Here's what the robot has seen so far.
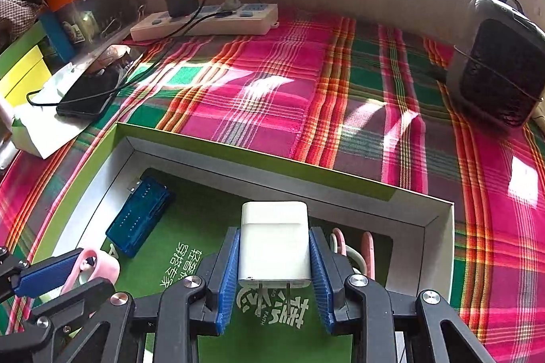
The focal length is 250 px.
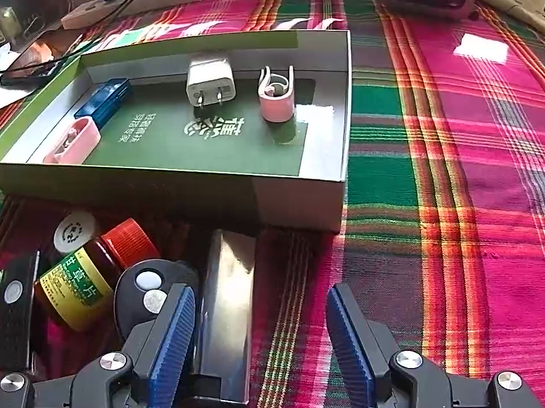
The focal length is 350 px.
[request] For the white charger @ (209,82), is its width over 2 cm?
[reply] yep
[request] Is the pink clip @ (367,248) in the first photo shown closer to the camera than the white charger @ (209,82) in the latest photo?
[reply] yep
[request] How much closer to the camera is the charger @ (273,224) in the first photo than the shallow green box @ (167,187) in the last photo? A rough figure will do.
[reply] 5 cm
